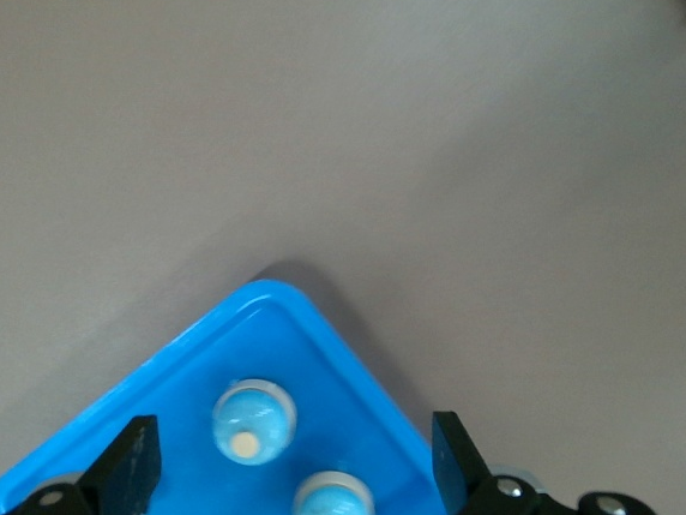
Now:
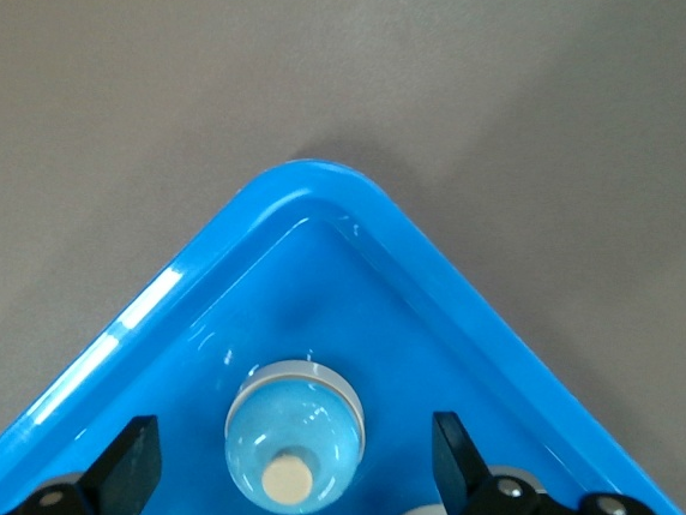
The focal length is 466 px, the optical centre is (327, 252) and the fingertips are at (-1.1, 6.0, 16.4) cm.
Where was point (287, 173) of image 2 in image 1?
[259, 285]
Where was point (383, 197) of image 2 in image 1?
[308, 305]
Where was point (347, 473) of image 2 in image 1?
[279, 445]
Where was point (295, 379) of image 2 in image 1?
[255, 391]
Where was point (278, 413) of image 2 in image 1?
[243, 408]
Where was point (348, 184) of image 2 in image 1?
[290, 297]
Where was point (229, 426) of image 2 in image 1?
[217, 412]
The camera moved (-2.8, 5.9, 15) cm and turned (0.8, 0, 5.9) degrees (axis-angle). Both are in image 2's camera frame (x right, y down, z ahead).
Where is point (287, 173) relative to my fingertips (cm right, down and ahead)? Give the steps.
In image 1: (259, 285)
Lens distortion: small
With the camera's turn undone = (259, 285) rotated by (-0.8, 0, -5.9) degrees = (263, 298)
Parallax in y = 298 - 173 = 125 px
Pixels from centre = 298 - 252 = 46 px
Depth = (focal length * move down - pixels from centre * move ahead) / parallax = (466 * 5.9 - 46 * 15) / 125 = (2749.4 - 690) / 125 = 2059.4 / 125 = 16.5 cm
Right of the camera = (x - centre x) * depth / focal length = (287 - 327) * 16.5 / 466 = -1.4 cm
Down from the camera = (y - centre y) * depth / focal length = (173 - 252) * 16.5 / 466 = -2.8 cm
Offset = (right, down, depth) - fingertips = (-1.4, -2.8, 16.5) - (-1.1, 6.0, 16.4) = (-0.3, -8.8, 0.1) cm
If I closed now, would that point be between the fingertips? no
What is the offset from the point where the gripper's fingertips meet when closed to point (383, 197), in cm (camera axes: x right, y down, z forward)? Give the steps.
In image 1: (308, 305)
Lens distortion: small
With the camera's turn undone = (308, 305) rotated by (-0.8, 0, -5.9) degrees = (314, 313)
Parallax in y = 313 - 197 = 116 px
Pixels from centre = 313 - 252 = 61 px
Depth = (focal length * move down - pixels from centre * move ahead) / parallax = (466 * 5.9 - 61 * 15) / 116 = (2749.4 - 915) / 116 = 1834.4 / 116 = 15.8 cm
Right of the camera = (x - centre x) * depth / focal length = (383 - 327) * 15.8 / 466 = 1.9 cm
Down from the camera = (y - centre y) * depth / focal length = (197 - 252) * 15.8 / 466 = -1.9 cm
Offset = (right, down, depth) - fingertips = (1.9, -1.9, 15.8) - (-1.1, 6.0, 16.4) = (3.0, -7.9, -0.6) cm
If I closed now, would that point be between the fingertips? no
